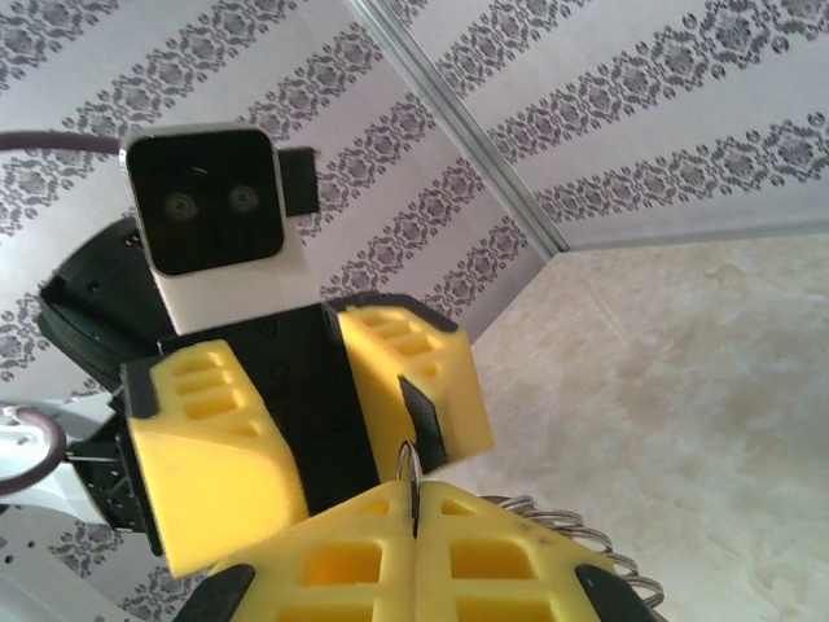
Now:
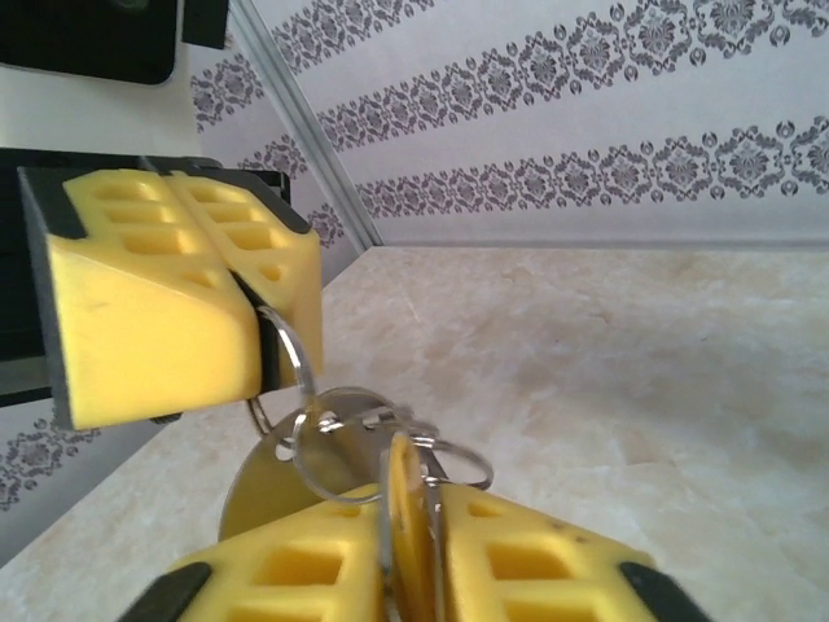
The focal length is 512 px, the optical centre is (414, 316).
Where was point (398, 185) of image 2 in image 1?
[577, 188]
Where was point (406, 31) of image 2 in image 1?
[565, 32]
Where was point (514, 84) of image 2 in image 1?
[698, 59]
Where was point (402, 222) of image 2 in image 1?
[587, 224]
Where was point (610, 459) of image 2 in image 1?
out of view
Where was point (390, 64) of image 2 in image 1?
[553, 68]
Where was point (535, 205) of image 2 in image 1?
[742, 188]
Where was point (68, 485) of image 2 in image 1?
hidden
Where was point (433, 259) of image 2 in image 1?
[623, 262]
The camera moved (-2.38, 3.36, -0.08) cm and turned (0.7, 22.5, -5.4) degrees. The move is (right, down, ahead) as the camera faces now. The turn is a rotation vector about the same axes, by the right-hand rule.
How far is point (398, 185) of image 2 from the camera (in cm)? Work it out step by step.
Same point in image 1: (577, 188)
Lens distortion: small
Without the rotation = (577, 188) rotated by (-0.7, -22.5, 5.4) degrees = (381, 206)
Shift in y = 206 - 185 = 21 px
Pixels from centre = 206 - 316 = -110 px
Depth = (focal length * move down - pixels from centre * move ahead) / shift = (512 * 3.36 - (-110) * (-0.08)) / 21 = (1720.32 - 8.8) / 21 = 1711.52 / 21 = 81.5 cm
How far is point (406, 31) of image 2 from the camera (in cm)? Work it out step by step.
Same point in image 1: (565, 32)
Lens distortion: small
Without the rotation = (565, 32) rotated by (-0.7, -22.5, 5.4) degrees = (384, 58)
Shift in y = 58 - 31 = 27 px
Pixels from centre = 58 - 316 = -258 px
Depth = (focal length * move down - pixels from centre * move ahead) / shift = (512 * 3.36 - (-258) * (-0.08)) / 27 = (1720.32 - 20.64) / 27 = 1699.68 / 27 = 63.0 cm
